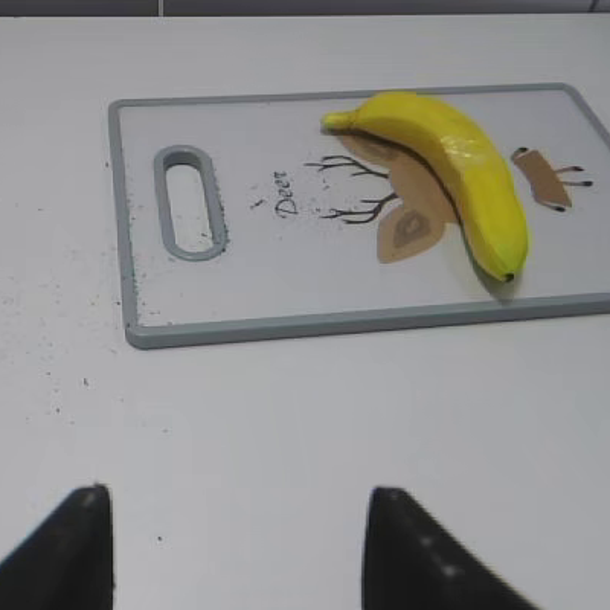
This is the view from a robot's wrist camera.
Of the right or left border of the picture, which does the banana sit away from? Left
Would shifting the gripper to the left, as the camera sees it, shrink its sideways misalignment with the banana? No
